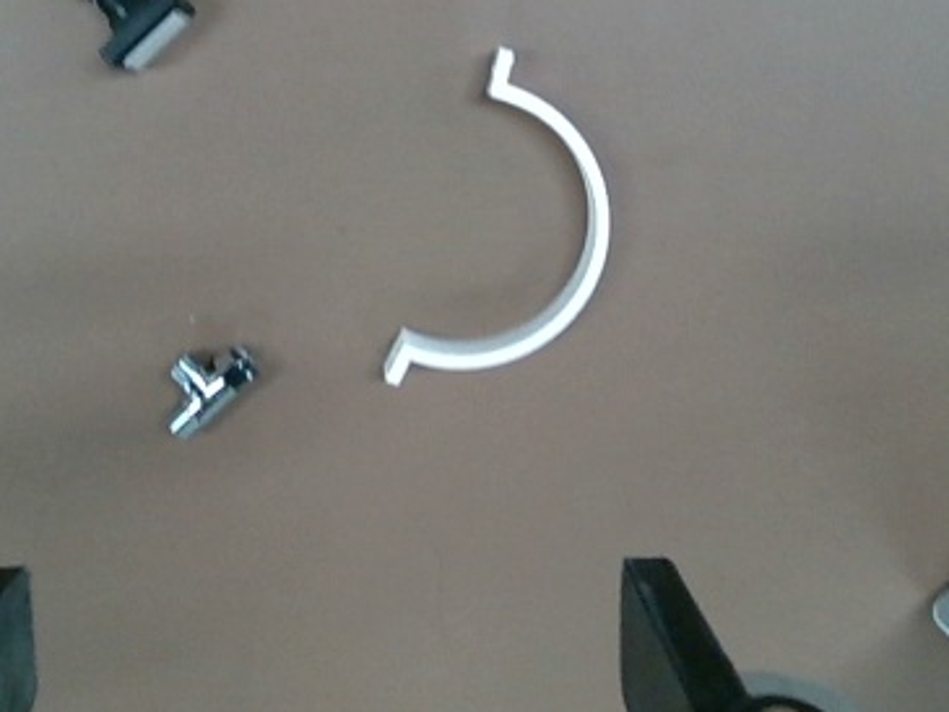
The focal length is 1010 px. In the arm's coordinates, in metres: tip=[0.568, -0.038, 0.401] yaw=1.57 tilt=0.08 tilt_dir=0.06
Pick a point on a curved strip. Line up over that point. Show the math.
Curved strip: pixel (414, 349)
Going straight down, the gripper lands at: (374, 199)
Offset right in the image ≈ 0.021 m
Offset up in the image ≈ -0.084 m
Image right, in the arm's axes = (cos(yaw), sin(yaw)) = (cos(1.57), sin(1.57)) = (0.001, 1.000)
Image up, in the arm's axes = (-sin(yaw), cos(yaw)) = (-1.000, 0.001)
Move = offset right * image right + offset up * image up = 0.021 * (0.001, 1.000) + (-0.084) * (-1.000, 0.001) = (0.084, 0.021) m
New position = tip + move = (0.568, -0.038) + (0.084, 0.021) = (0.652, -0.017) m
Distance to move = sqrt(0.084^2 + 0.021^2) = 0.087 m
Lined up before moving (within 0.02 m)? 0.087 >= 0.02, so no
